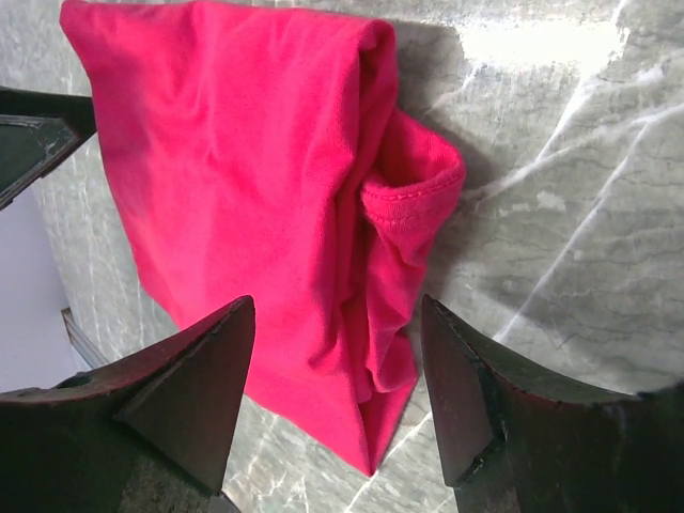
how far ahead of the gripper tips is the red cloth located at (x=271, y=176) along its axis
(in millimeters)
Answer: around 57 mm
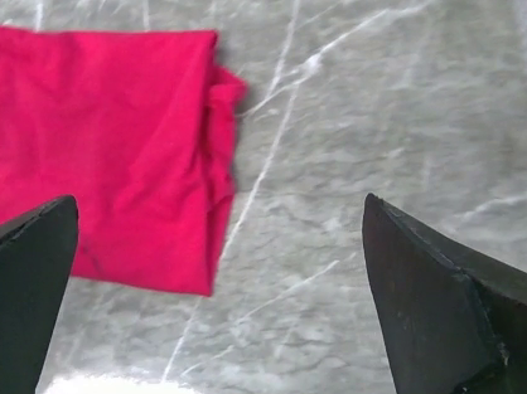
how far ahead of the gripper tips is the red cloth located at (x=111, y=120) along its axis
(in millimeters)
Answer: around 201 mm
